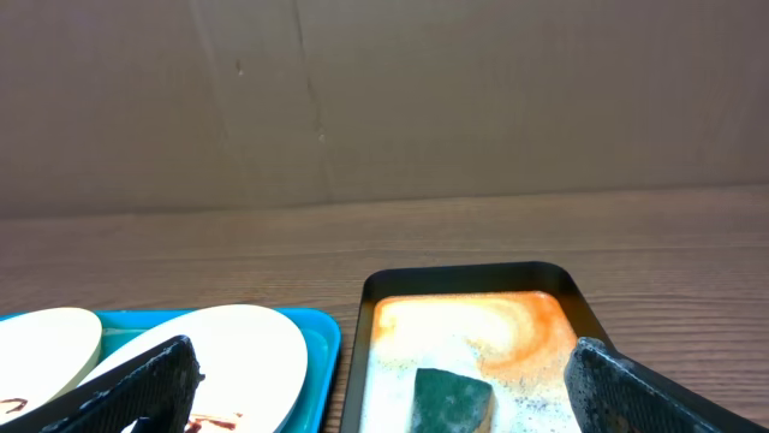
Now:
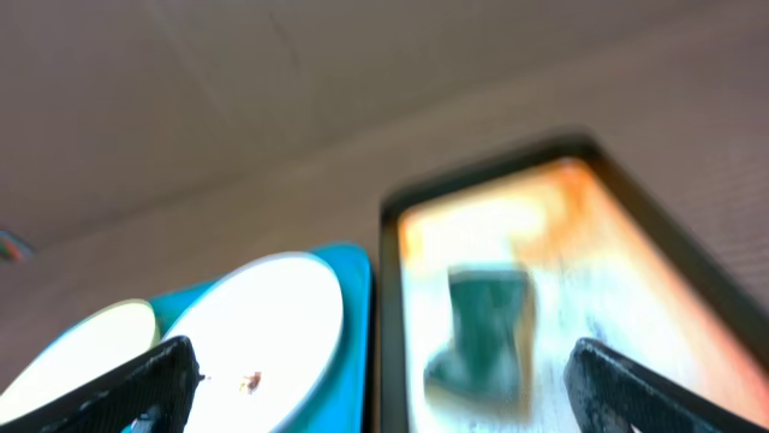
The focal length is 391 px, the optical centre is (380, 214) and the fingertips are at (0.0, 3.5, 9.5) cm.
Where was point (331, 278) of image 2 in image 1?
[299, 339]
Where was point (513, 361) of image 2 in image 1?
out of view
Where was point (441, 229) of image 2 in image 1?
[416, 320]
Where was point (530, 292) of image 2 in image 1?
[491, 403]
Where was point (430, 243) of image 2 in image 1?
[402, 332]
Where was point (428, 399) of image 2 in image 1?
out of view
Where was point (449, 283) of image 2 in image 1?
[417, 376]
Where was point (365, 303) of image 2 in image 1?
[329, 375]
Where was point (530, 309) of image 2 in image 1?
[487, 422]
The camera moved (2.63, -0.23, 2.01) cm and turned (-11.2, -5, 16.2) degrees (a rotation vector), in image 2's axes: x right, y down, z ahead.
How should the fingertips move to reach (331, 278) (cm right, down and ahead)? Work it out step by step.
Match in image 1: (299, 339)
Lens distortion: small
Corrected for the turn = (299, 339) rotated by (11.2, 5, -16.2) degrees = (362, 271)
Disparity in x = 362 - 331 = 31 px
Pixels from centre = 362 - 380 = -18 px
Depth = (focal length * move right - pixels from centre * move ahead) / disparity = (391 * 2.63 - (-18) * 2.01) / 31 = (1028.33 - (-36.18)) / 31 = 1064.51 / 31 = 34.3 cm
Right of the camera = (x - centre x) * depth / focal length = (331 - 380) * 34.3 / 391 = -4.3 cm
Down from the camera = (y - centre y) * depth / focal length = (278 - 214) * 34.3 / 391 = 5.6 cm
Offset = (right, down, depth) - fingertips = (-4.3, 5.6, 34.3) - (0.0, 3.5, 9.5) = (-4.3, 2.1, 24.8) cm
Between the fingers? no
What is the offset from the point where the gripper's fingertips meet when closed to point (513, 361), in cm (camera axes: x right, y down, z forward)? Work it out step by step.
Match in image 1: out of view, so can't triangulate
Depth ~ 21.2 cm
Right of the camera = (x - centre x) * depth / focal length = (513 - 380) * 21.2 / 391 = 7.2 cm
Down from the camera = (y - centre y) * depth / focal length = (361 - 214) * 21.2 / 391 = 8.0 cm
Offset = (right, down, depth) - fingertips = (7.2, 8.0, 21.2) - (0.0, 3.5, 9.5) = (7.2, 4.5, 11.7) cm
Between the fingers? no
